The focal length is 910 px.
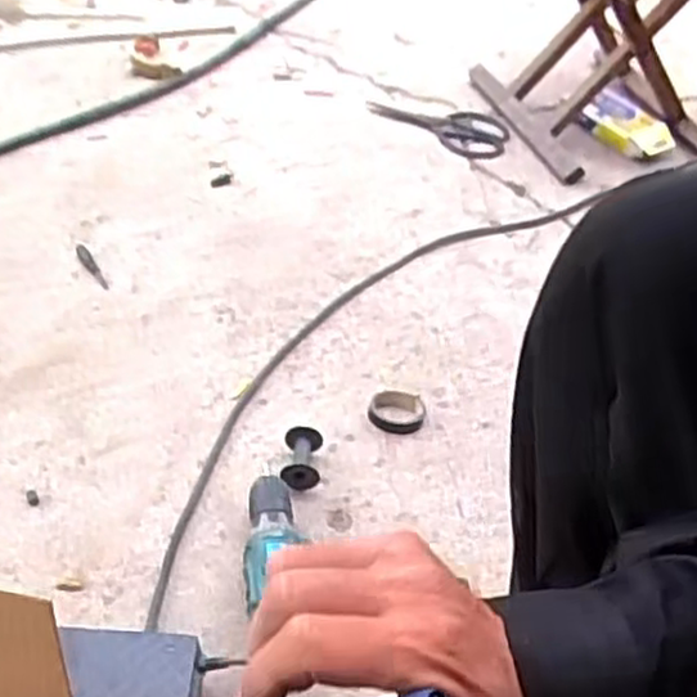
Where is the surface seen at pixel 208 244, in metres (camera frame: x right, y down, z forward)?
(-0.174, -0.125, 1.136)

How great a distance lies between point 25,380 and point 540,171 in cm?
76.0

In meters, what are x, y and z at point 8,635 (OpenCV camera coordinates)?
(-0.184, 0.155, 0.467)

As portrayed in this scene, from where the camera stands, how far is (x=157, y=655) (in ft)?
2.185

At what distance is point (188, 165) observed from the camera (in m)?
1.289

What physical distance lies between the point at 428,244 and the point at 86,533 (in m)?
0.591

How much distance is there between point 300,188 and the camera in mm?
1244

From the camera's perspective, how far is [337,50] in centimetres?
155.6

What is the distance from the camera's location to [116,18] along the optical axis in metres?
1.603

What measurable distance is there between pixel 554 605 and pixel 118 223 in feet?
3.044

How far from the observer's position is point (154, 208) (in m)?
1.202

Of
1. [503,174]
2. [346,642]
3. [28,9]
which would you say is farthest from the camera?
[28,9]

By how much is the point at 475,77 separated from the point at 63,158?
63.4 cm

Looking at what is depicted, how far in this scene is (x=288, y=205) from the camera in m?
1.219

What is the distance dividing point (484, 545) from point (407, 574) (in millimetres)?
553

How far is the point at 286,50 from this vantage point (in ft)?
5.021

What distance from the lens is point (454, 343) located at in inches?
41.63

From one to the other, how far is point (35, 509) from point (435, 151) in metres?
0.790

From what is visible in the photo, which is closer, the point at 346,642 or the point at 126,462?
the point at 346,642

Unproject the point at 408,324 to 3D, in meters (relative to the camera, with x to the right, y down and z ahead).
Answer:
(0.069, -0.025, 1.079)

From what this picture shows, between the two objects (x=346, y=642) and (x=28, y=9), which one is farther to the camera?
(x=28, y=9)

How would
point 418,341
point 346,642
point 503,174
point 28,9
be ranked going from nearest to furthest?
point 346,642, point 418,341, point 503,174, point 28,9

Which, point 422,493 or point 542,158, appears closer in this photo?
point 422,493
